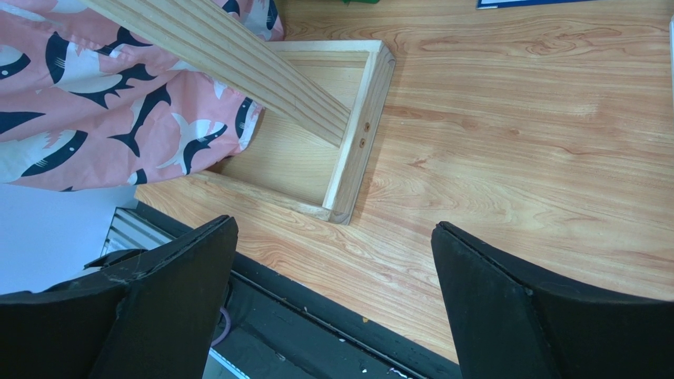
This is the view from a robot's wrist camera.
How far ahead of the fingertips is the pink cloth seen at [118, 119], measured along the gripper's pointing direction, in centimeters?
27.3 cm
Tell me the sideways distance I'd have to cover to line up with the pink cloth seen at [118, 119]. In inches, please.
left: 11.2 in
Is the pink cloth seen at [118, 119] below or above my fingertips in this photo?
above
